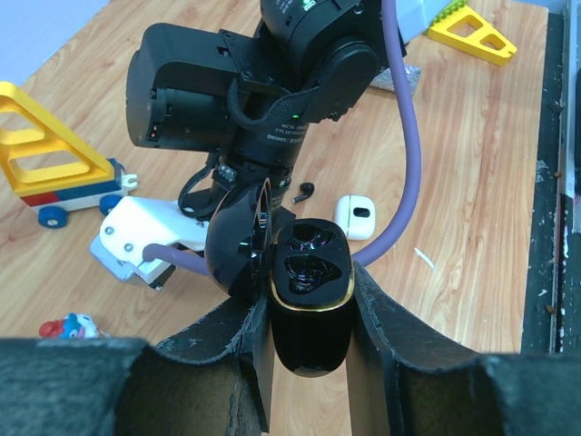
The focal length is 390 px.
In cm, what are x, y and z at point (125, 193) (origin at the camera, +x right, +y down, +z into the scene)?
(-18.7, -2.7, 46.0)

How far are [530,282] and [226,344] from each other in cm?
45.6

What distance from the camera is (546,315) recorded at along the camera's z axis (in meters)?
0.41

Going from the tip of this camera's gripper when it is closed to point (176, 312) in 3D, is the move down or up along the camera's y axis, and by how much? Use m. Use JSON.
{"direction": "down", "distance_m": 0.077}

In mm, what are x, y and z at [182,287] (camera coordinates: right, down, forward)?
(-113, 73, 418)

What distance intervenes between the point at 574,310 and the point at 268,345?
1.382ft

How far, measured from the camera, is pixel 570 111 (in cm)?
52.9

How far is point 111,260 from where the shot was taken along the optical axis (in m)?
0.26

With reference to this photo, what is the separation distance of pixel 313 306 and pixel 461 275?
0.37 meters

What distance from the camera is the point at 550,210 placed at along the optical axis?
0.47 m

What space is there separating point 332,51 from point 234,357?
0.19 meters

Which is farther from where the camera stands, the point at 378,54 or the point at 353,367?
the point at 378,54

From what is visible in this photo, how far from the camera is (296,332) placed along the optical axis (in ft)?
0.33

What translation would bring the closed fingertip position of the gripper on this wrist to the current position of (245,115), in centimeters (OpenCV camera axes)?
(-3.6, -8.1, 9.4)

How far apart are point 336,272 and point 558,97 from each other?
63.1 centimetres

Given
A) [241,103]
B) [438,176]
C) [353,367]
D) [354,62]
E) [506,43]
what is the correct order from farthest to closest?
[506,43] > [438,176] > [241,103] > [354,62] > [353,367]

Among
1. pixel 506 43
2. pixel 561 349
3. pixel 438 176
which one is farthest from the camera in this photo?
pixel 506 43

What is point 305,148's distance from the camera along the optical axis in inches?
19.95

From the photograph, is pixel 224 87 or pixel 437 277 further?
pixel 437 277

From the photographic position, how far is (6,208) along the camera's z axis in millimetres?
472

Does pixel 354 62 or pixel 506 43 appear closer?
pixel 354 62

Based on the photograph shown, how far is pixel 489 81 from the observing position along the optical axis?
1.850ft

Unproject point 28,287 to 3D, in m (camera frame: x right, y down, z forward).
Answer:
(-0.272, 0.072, 0.423)

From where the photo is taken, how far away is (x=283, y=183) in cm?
29.9

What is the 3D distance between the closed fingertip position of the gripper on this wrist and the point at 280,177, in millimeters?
152

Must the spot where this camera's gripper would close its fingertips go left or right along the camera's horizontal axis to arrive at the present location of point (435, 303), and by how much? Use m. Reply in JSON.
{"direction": "right", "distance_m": 0.143}

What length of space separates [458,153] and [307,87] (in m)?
0.34
